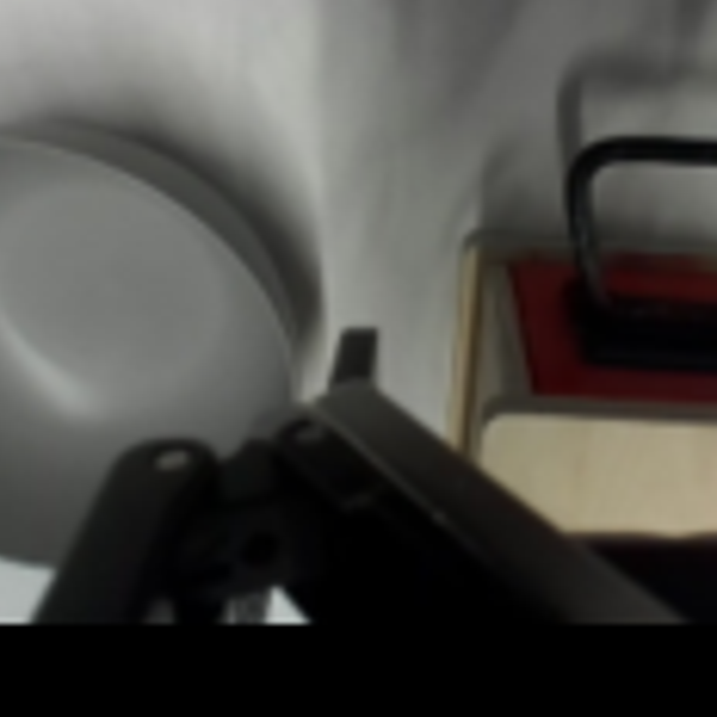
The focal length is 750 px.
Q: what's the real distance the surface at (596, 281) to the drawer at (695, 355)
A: 0.04 meters
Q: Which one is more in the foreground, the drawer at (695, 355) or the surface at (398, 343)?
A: the drawer at (695, 355)
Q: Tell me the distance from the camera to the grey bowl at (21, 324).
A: 0.33 meters
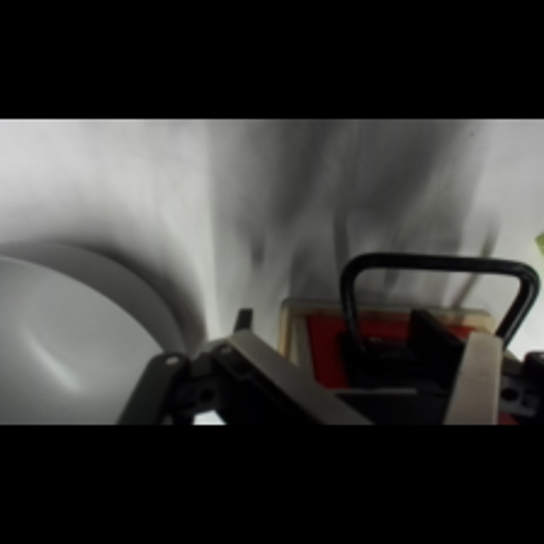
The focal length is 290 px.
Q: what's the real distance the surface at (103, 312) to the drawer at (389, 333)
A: 0.21 meters
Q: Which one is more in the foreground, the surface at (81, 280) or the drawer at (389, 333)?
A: the surface at (81, 280)
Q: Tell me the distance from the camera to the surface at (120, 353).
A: 0.24 meters
